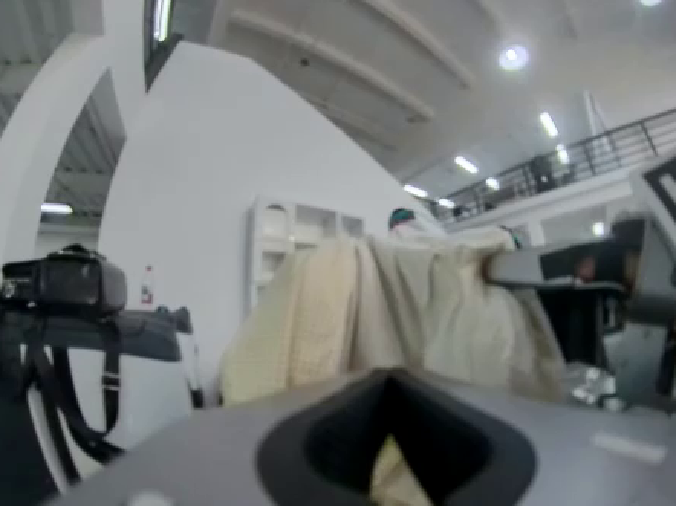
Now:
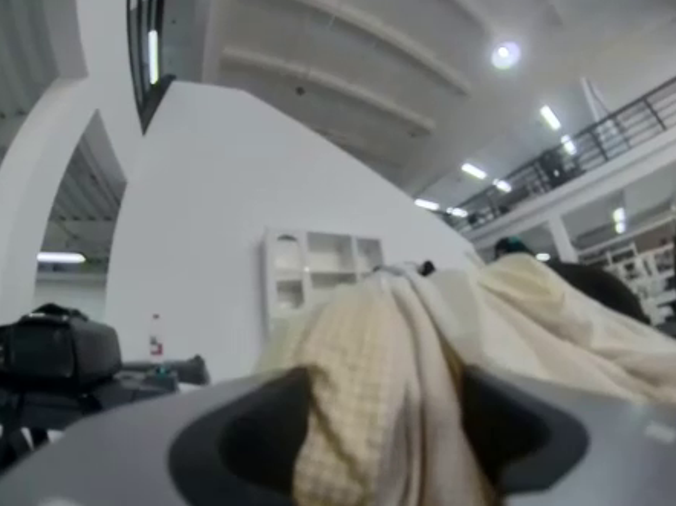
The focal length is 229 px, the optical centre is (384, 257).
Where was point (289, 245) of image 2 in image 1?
[278, 214]
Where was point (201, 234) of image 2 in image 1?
[194, 196]
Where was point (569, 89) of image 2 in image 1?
[571, 100]
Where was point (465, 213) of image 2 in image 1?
[452, 204]
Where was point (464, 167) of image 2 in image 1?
[457, 159]
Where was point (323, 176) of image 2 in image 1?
[317, 152]
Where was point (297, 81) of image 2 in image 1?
[302, 52]
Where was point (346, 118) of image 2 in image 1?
[346, 95]
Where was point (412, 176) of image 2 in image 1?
[404, 161]
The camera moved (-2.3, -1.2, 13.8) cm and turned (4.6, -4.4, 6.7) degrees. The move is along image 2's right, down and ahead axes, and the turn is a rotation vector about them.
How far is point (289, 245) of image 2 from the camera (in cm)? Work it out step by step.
Same point in image 1: (278, 214)
Lens distortion: small
With the camera's turn undone = (278, 214) rotated by (-4.6, 4.4, -6.7) degrees = (296, 245)
Shift in x = 296 - 289 = 7 px, too small to triangulate
Depth ≈ 161.6 cm
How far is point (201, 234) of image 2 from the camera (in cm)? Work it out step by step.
Same point in image 1: (194, 196)
Lens distortion: too large to triangulate
Depth ≈ 140.5 cm
